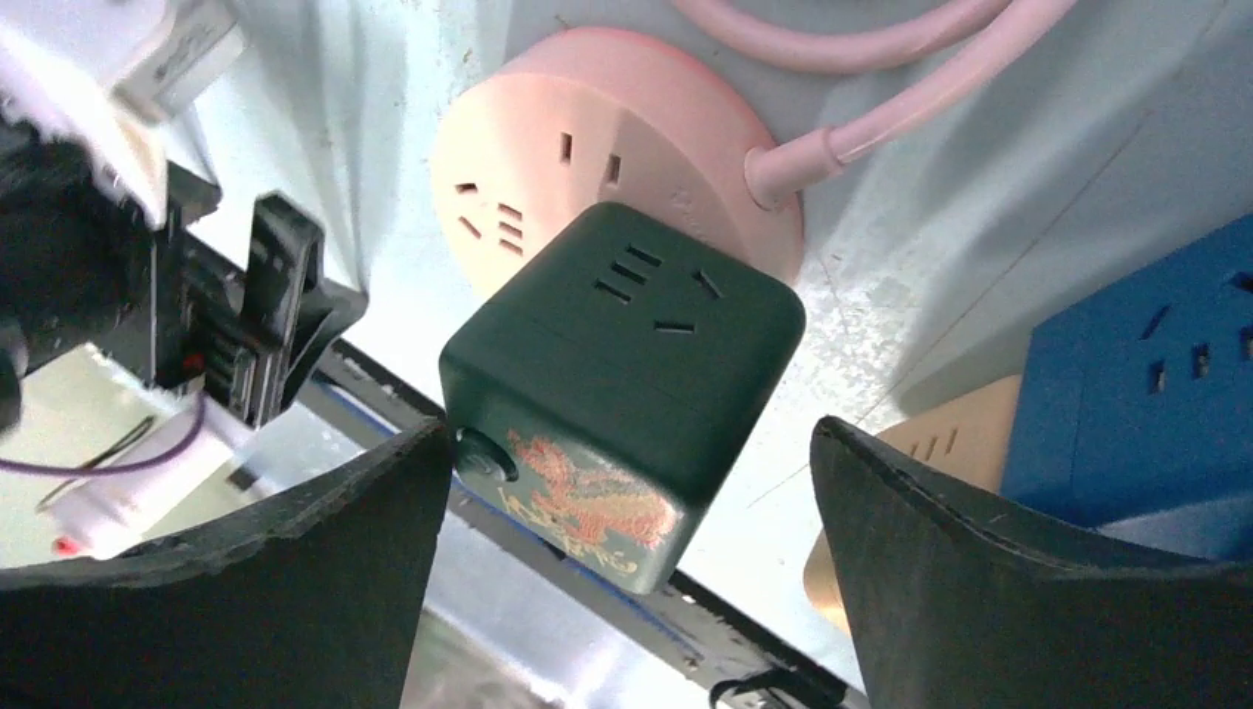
(1) With y pointing up, when moving the mouse from the dark green box-shaped adapter to the round pink plastic power socket at pixel (606,121), is the vertical offset negative or positive?
Solution: positive
(2) When the blue folding extension socket at pixel (1129,464) is spotted before the dark green box-shaped adapter during a straight side-to-side glance across the photo, toward which side, right or left, is the glance moving?
Solution: left
(3) On the horizontal interval spanning the centers of the dark green box-shaped adapter and the blue folding extension socket at pixel (1129,464), which end, left or right, is the dark green box-shaped adapter at?
Solution: left
